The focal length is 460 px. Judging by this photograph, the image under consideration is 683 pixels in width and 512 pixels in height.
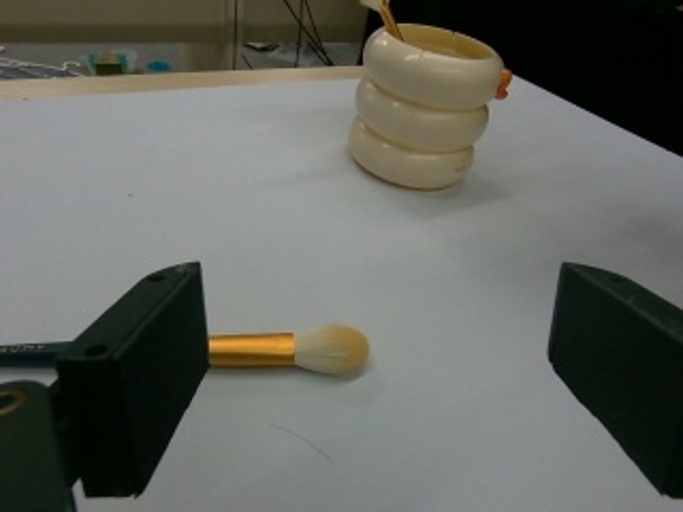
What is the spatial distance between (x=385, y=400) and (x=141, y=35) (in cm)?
169.6

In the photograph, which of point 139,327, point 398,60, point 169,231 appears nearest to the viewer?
point 139,327

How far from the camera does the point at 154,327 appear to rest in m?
0.073

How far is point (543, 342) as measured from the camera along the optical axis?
0.259 m

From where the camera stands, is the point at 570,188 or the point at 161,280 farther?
the point at 570,188

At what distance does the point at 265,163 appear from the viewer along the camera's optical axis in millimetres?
357

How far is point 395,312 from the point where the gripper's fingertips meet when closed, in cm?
14.7

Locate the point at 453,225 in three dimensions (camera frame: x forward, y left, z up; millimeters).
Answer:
(335, -81, 22)

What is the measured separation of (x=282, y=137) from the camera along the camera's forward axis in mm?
394

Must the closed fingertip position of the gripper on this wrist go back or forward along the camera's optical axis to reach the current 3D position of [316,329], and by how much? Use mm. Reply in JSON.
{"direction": "forward", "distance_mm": 105}

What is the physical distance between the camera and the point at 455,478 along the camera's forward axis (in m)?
0.190

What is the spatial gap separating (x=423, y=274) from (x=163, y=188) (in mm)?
180

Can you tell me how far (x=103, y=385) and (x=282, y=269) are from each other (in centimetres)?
20.5

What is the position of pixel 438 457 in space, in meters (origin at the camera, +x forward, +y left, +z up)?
(0.195, -0.041, -0.085)

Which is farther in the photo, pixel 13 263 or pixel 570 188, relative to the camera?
pixel 570 188

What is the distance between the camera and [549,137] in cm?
49.8

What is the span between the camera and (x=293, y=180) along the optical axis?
34.4 cm

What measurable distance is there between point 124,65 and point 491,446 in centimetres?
207.5

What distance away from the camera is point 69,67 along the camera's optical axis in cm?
197.5

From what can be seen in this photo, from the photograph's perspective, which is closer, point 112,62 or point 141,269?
point 141,269

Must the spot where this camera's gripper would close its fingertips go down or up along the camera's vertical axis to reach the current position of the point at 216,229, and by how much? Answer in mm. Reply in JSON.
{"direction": "up", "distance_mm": 24}

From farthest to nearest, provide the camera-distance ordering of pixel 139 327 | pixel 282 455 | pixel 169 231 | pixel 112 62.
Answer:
pixel 112 62
pixel 169 231
pixel 282 455
pixel 139 327

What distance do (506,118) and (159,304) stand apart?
523 mm

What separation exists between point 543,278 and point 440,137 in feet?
0.390

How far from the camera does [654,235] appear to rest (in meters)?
0.374

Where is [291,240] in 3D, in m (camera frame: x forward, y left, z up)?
(0.291, 0.031, 0.010)

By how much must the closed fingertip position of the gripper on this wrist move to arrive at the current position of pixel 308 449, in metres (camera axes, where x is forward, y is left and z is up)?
(0.075, 0.023, -0.071)
